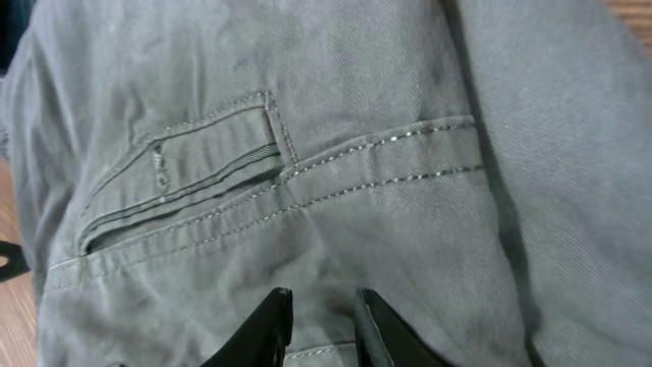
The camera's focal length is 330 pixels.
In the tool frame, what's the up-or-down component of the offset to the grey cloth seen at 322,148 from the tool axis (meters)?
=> 0.033 up
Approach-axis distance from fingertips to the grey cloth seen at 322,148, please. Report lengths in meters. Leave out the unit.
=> 0.041
